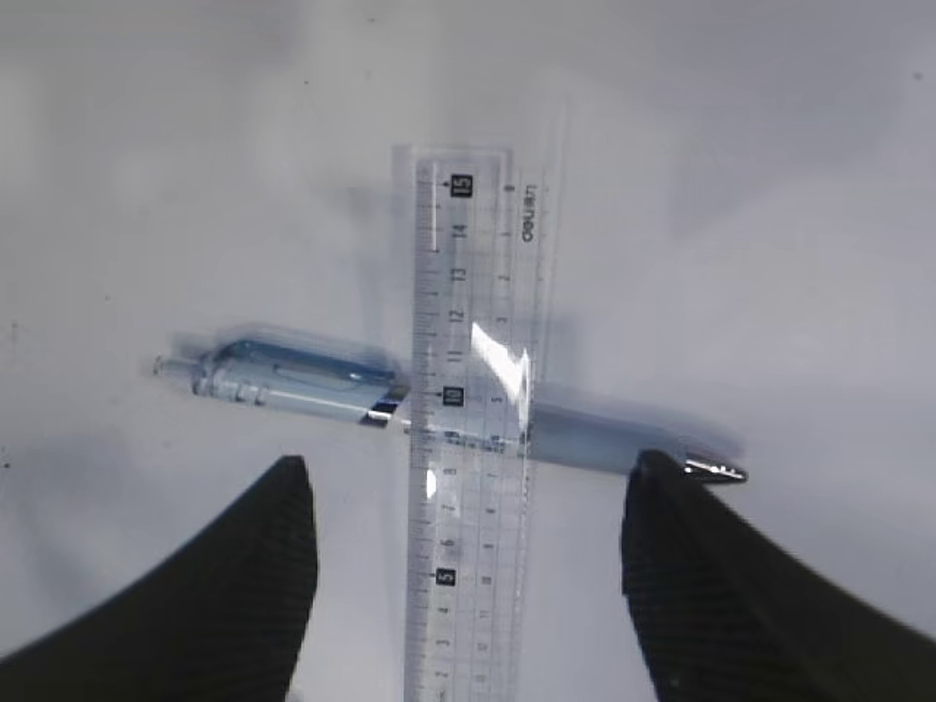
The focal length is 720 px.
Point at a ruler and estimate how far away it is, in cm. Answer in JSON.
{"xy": [478, 208], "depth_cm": 16.3}
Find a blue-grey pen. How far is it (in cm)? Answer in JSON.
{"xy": [249, 372], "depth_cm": 18.1}
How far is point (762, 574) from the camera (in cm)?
8.1
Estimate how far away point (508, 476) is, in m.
0.183
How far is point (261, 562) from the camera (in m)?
0.092
